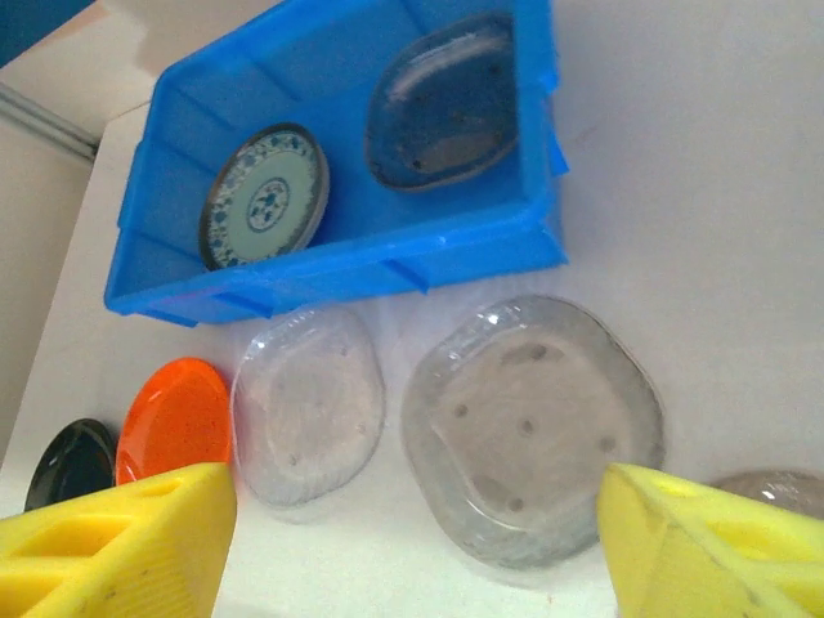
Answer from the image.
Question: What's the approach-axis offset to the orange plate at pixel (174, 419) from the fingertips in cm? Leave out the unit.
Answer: 29.2

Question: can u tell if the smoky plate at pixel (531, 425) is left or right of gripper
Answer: right

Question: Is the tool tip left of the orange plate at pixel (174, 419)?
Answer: No

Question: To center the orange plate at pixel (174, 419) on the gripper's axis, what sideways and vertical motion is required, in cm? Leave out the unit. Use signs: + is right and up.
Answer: (-21.8, -22.2)

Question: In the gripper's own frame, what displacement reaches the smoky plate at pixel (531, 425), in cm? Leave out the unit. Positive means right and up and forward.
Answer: (7.0, -12.6, 17.0)

